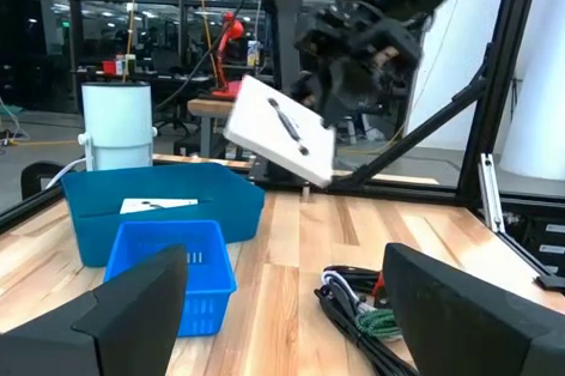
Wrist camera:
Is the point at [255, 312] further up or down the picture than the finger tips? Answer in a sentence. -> In the picture, the point at [255, 312] appears further down.
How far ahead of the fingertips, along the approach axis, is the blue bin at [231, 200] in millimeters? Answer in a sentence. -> The fingertips would come level with the blue bin at [231, 200] after a forward move of 386 mm.
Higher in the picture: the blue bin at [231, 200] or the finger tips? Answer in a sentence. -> The blue bin at [231, 200] is higher in the picture.
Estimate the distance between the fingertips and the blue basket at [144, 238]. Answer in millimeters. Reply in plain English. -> Straight-line range from the fingertips to the blue basket at [144, 238]: 373 mm.
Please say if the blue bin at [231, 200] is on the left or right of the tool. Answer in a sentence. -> From the hand's current position, the blue bin at [231, 200] is to the left.
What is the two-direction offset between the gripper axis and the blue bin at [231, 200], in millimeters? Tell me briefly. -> It's 41 mm to the left and 129 mm down.
